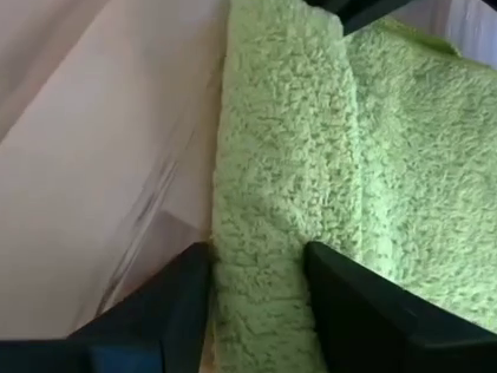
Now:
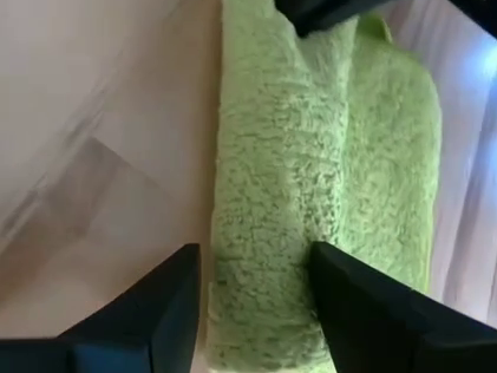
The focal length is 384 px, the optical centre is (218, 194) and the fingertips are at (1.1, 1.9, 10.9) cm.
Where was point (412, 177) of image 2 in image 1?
out of view
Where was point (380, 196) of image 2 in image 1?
[474, 213]
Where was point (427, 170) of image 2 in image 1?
out of view
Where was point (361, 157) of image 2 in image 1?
[449, 174]
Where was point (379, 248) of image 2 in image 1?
[482, 267]
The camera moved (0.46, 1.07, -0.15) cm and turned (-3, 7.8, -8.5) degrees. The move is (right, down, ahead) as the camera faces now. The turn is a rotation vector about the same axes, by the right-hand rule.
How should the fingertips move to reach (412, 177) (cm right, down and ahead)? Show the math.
In image 1: out of view, so can't triangulate
Depth by eye ~ 14.9 cm
Right of the camera = (x - centre x) * depth / focal length = (412 - 218) * 14.9 / 384 = 7.5 cm
Down from the camera = (y - centre y) * depth / focal length = (177 - 194) * 14.9 / 384 = -0.7 cm
Offset = (right, down, depth) - fingertips = (7.5, -0.7, 14.9) - (1.1, 1.9, 10.9) = (6.4, -2.6, 4.0) cm
Would closing now pinch that exact spot? no
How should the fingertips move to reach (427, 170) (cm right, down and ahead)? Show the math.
In image 1: out of view, so can't triangulate
Depth by eye ~ 15.2 cm
Right of the camera = (x - centre x) * depth / focal length = (427 - 218) * 15.2 / 384 = 8.3 cm
Down from the camera = (y - centre y) * depth / focal length = (170 - 194) * 15.2 / 384 = -0.9 cm
Offset = (right, down, depth) - fingertips = (8.3, -0.9, 15.2) - (1.1, 1.9, 10.9) = (7.2, -2.8, 4.3) cm
Would closing now pinch that exact spot? no
